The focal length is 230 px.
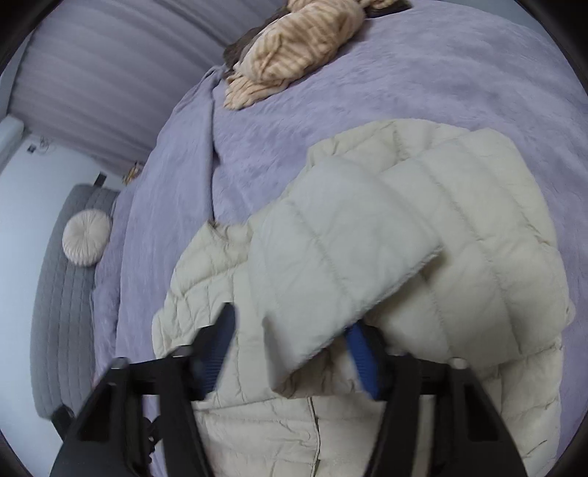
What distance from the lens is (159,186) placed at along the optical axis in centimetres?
56.9

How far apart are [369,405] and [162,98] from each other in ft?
6.30

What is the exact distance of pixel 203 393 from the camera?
64mm

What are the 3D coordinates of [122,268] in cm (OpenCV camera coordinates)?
(-60.1, 6.5, 65.8)

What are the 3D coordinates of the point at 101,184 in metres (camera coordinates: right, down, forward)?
(-1.725, -0.614, 1.483)

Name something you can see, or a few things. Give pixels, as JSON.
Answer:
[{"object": "sleeve", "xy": [341, 264]}]

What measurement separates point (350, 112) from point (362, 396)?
29.3 centimetres

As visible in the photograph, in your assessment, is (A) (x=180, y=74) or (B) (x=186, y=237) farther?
(A) (x=180, y=74)

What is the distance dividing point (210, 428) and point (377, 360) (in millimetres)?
234

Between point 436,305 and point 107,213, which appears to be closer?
point 436,305

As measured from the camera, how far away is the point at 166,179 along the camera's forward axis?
1.780 feet

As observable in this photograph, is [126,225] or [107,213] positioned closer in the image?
[126,225]

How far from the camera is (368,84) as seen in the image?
0.23 meters

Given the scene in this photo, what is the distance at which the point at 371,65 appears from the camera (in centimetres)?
23.5

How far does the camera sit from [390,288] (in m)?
0.09

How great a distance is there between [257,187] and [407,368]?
280 mm

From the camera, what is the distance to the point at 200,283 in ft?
0.90

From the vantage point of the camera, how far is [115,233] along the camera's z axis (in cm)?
96.8
